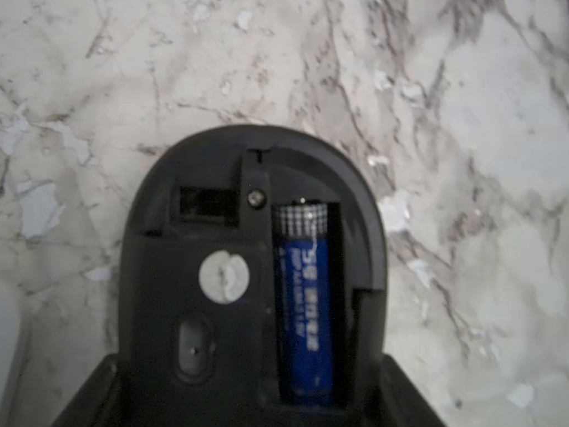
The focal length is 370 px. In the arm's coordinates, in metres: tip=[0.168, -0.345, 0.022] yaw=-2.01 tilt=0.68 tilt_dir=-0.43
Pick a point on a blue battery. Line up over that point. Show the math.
Blue battery: pixel (301, 255)
Spot straight below the gripper: (242, 372)
Offset right in the picture ≈ 0.014 m
Offset up in the picture ≈ 0.027 m
Picture right, in the arm's axes = (cos(yaw), sin(yaw)) = (cos(-2.01), sin(-2.01)) = (-0.425, -0.905)
Picture up, in the arm's axes = (-sin(yaw), cos(yaw)) = (0.905, -0.425)
Move = offset right × picture right + offset up × picture up = 0.014 × (-0.425, -0.905) + 0.027 × (0.905, -0.425) = (0.018, -0.024) m
Target = tip + move = (0.168, -0.345) + (0.018, -0.024) = (0.186, -0.369) m
Length of the move = √(0.018² + (-0.024)²) = 0.030 m
Already lined up (within 0.02 m)? 0.030 ≥ 0.02, so no
